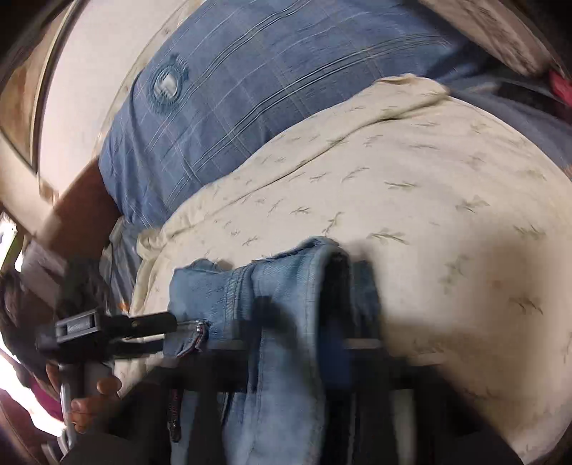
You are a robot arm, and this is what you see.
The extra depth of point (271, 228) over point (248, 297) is 9 cm.
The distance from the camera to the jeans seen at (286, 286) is 12 cm.
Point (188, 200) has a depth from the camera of 51 cm.
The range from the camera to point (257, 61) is 30 cm.
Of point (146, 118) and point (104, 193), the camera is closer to point (146, 118).
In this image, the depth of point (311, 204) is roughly 21 cm.
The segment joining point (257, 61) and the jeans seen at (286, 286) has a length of 40 cm.
